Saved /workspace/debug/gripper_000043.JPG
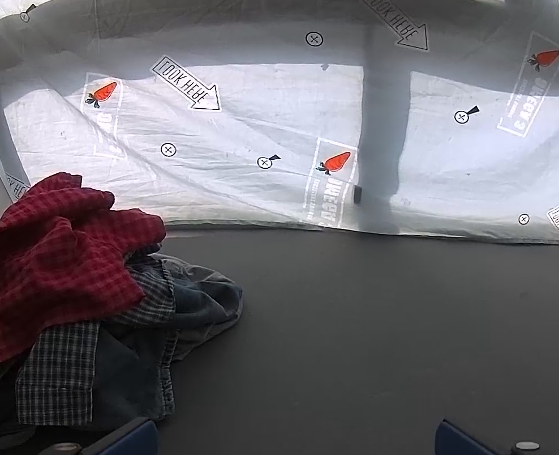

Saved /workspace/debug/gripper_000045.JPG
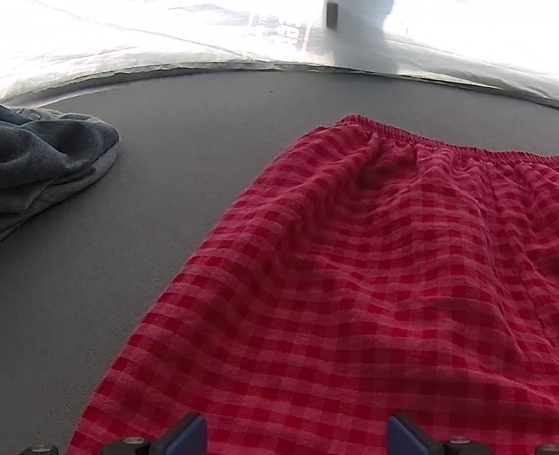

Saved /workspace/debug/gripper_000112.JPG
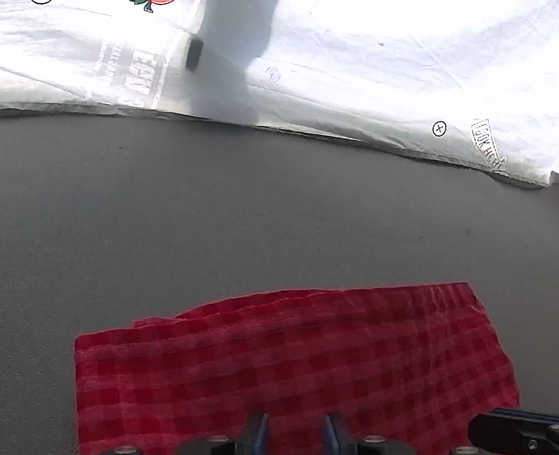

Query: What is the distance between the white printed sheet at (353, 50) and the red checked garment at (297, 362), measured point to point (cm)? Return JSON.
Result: {"value_cm": 46.4}
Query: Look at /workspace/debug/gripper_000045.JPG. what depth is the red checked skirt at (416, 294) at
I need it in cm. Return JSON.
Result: {"value_cm": 23.1}
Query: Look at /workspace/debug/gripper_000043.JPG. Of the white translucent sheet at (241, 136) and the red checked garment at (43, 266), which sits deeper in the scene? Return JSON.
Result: {"value": "white translucent sheet"}
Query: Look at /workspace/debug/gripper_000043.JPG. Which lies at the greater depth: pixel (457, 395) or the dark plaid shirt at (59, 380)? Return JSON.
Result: {"value": "pixel (457, 395)"}
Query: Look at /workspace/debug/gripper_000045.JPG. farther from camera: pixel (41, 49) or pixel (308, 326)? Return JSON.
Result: {"value": "pixel (41, 49)"}
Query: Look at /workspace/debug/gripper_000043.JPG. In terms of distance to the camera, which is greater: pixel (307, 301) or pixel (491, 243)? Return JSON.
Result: {"value": "pixel (491, 243)"}
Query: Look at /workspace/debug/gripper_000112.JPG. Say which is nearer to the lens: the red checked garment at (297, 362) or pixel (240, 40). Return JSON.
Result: {"value": "red checked garment at (297, 362)"}
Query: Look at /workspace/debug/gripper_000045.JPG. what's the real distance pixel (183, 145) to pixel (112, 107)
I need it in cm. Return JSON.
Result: {"value_cm": 19.7}
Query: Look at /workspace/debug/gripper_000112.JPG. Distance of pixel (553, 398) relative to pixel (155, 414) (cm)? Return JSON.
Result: {"value_cm": 33.6}
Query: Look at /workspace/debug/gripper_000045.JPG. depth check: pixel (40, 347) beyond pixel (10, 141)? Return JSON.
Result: {"value": false}
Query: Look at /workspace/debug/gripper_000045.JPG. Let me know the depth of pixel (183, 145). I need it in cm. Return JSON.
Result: {"value_cm": 42.6}
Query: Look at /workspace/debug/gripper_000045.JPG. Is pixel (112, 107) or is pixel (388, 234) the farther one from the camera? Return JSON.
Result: {"value": "pixel (112, 107)"}
